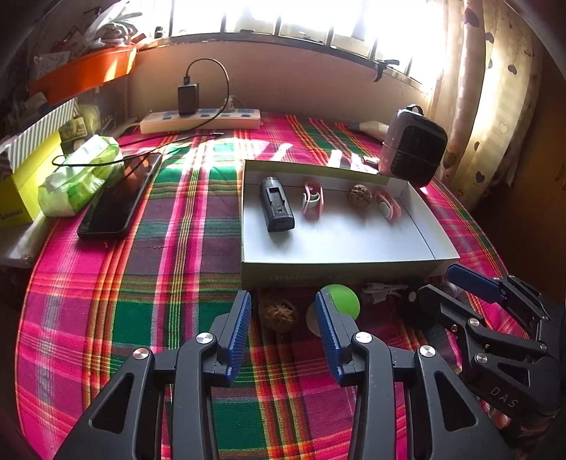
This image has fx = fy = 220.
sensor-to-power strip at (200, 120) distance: 35.3 centimeters.
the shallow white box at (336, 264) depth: 15.6 centimeters.
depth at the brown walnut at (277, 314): 13.8 centimeters.
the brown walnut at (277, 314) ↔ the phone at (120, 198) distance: 22.0 centimeters.
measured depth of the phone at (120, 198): 20.1 centimeters.
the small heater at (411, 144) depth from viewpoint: 28.4 centimeters.
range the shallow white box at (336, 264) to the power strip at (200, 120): 37.4 centimeters.
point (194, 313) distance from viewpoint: 14.9 centimeters.
